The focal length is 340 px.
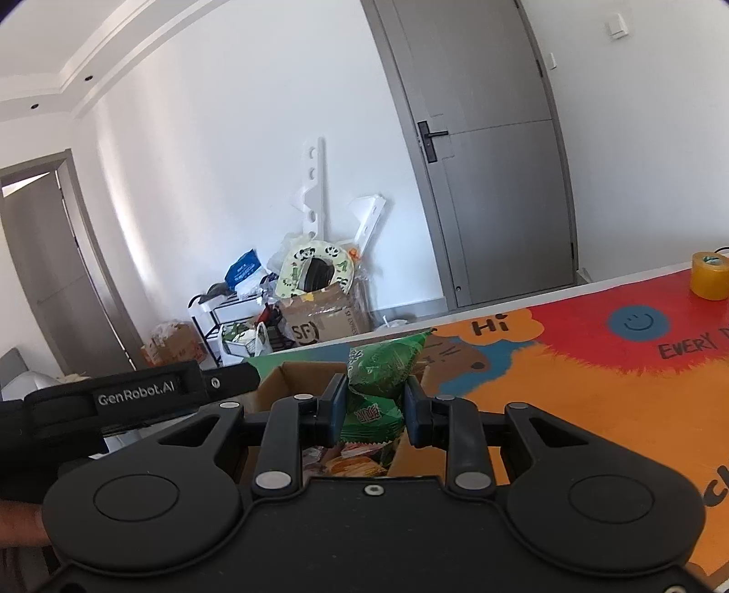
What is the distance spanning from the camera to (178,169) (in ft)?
5.981

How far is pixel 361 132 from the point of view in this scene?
1.657 meters

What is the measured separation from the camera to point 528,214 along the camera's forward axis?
5.686 ft

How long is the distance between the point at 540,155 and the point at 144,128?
2500 millimetres

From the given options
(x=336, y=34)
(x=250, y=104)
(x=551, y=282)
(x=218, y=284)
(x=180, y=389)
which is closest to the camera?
(x=180, y=389)

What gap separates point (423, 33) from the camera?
1382 millimetres

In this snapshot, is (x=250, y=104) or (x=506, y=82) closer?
(x=506, y=82)

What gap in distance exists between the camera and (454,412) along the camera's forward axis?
0.291ft

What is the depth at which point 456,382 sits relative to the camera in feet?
1.264

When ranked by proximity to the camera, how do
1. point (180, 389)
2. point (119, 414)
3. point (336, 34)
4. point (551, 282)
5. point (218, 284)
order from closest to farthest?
point (119, 414), point (180, 389), point (336, 34), point (551, 282), point (218, 284)

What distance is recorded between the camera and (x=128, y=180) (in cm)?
187.6

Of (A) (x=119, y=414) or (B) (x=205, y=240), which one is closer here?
(A) (x=119, y=414)

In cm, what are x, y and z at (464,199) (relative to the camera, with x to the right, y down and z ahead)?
(48.6, -55.0, 174.6)

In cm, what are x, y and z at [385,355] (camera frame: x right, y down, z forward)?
(0.5, 2.2, 13.5)

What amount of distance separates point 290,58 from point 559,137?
1539 mm

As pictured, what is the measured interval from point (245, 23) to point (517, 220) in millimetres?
1985

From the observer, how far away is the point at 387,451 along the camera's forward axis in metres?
0.236

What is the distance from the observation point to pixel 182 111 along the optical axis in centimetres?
165.7

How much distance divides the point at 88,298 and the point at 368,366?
120.11 inches

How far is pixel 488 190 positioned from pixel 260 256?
54.98 inches

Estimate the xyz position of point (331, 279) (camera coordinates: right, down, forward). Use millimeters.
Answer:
(-220, -111, 1736)

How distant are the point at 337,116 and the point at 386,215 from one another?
2.014ft

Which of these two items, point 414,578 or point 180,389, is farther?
point 180,389
